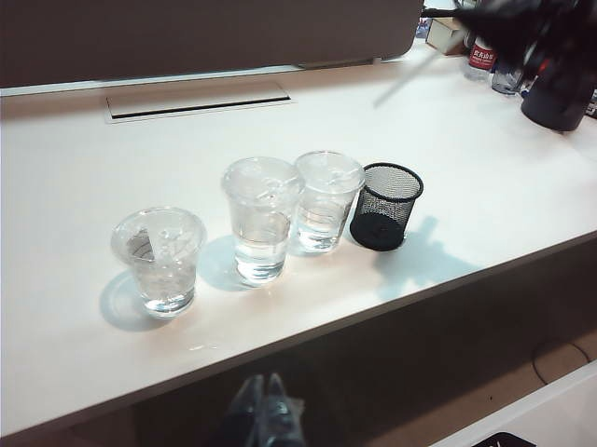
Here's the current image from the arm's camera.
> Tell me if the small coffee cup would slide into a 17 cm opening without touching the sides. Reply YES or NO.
YES
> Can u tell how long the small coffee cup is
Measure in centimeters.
about 12.0 cm
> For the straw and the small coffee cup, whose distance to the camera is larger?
the straw
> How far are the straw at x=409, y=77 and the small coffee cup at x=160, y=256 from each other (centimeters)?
about 90.3 cm
